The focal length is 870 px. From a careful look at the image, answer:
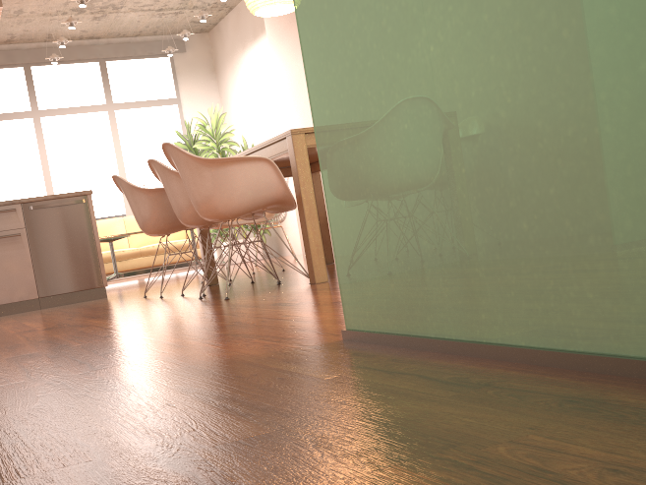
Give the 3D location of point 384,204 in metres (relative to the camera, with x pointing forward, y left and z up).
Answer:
(1.86, -0.13, 0.08)

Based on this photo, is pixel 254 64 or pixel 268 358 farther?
pixel 254 64

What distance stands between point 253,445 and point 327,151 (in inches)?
40.1

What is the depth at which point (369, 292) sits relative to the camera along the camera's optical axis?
199 cm

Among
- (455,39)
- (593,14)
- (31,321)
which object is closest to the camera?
(593,14)

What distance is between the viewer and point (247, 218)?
18.5 feet

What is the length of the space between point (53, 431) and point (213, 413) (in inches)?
12.2

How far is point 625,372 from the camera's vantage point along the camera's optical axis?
1246 mm

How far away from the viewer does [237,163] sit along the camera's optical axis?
4.49m

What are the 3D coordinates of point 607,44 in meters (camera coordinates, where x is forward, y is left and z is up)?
(1.21, -0.39, 0.27)

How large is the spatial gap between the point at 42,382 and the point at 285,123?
6975 mm

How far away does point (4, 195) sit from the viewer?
1177cm

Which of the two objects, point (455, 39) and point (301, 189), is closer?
point (455, 39)

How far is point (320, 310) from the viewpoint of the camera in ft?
9.98

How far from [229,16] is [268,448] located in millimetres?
11539

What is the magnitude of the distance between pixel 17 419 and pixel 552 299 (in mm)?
1080

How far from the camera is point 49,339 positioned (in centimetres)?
368

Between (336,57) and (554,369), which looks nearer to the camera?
(554,369)

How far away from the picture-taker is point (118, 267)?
10482 millimetres

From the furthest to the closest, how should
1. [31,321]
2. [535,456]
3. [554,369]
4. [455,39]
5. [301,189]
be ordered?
1. [31,321]
2. [301,189]
3. [455,39]
4. [554,369]
5. [535,456]

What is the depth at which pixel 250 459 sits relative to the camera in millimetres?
1116

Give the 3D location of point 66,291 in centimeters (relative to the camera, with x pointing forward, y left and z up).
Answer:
(707, 209, -40)

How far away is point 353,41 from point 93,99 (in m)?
11.1
